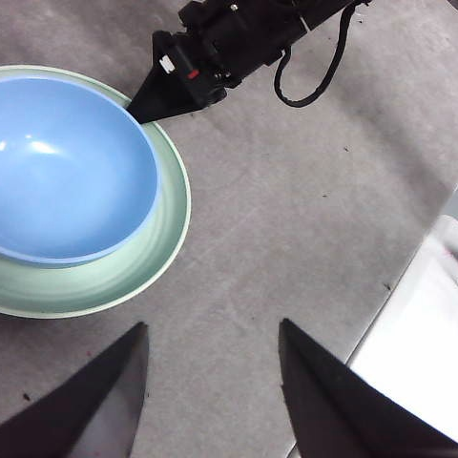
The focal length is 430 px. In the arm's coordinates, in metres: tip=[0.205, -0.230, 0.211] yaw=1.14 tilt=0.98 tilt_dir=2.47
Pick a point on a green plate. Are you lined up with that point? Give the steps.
Green plate: pixel (161, 239)
Where the gripper would land, going straight down: (118, 432)
Offset right in the picture ~ 0.010 m
Offset up in the picture ~ 0.121 m
Picture right, in the arm's axes = (cos(yaw), sin(yaw)) = (cos(1.14), sin(1.14)) = (0.418, 0.909)
Picture up, in the arm's axes = (-sin(yaw), cos(yaw)) = (-0.909, 0.418)
Move = offset right * picture right + offset up * picture up = 0.010 * (0.418, 0.909) + 0.121 * (-0.909, 0.418) = (-0.106, 0.060) m
Goal = tip + move = (0.205, -0.230) + (-0.106, 0.060) = (0.099, -0.170) m
Distance to move = sqrt((-0.106)**2 + 0.060**2) = 0.122 m
Lined up (within 0.02 m)? 0.122 >= 0.02, so no
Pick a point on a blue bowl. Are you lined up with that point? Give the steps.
Blue bowl: pixel (41, 167)
Where the gripper would land, going straight down: (118, 432)
Offset right in the picture ~ -0.080 m
Offset up in the picture ~ 0.166 m
Picture right, in the arm's axes = (cos(yaw), sin(yaw)) = (cos(1.14), sin(1.14)) = (0.418, 0.909)
Picture up, in the arm's axes = (-sin(yaw), cos(yaw)) = (-0.909, 0.418)
Move = offset right * picture right + offset up * picture up = -0.080 * (0.418, 0.909) + 0.166 * (-0.909, 0.418) = (-0.184, -0.003) m
Goal = tip + move = (0.205, -0.230) + (-0.184, -0.003) = (0.021, -0.233) m
Distance to move = sqrt((-0.184)**2 + (-0.003)**2) = 0.184 m
Lined up (within 0.02 m)? 0.184 >= 0.02, so no
